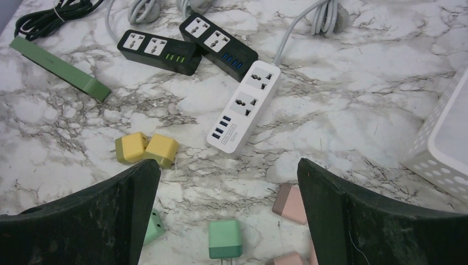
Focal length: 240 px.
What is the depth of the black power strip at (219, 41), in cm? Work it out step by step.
Real size: about 5.5 cm
Edges: (207, 58), (226, 32)
Apparent size = sqrt((226 - 207)^2 + (58 - 32)^2) = 32 px
Depth = focal length * real size / apparent size = 240 * 5.5 / 32 = 41.2 cm
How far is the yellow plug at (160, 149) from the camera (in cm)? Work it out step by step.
Real size: about 4.4 cm
Edges: (148, 144), (174, 156)
Apparent size = sqrt((174 - 148)^2 + (156 - 144)^2) = 29 px
Depth = focal length * real size / apparent size = 240 * 4.4 / 29 = 36.4 cm
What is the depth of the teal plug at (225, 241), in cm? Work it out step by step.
Real size: about 4.3 cm
Edges: (209, 242), (242, 241)
Apparent size = sqrt((242 - 209)^2 + (242 - 241)^2) = 33 px
Depth = focal length * real size / apparent size = 240 * 4.3 / 33 = 31.3 cm
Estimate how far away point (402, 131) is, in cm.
34.3
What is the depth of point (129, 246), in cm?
10.9
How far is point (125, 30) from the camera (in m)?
0.505
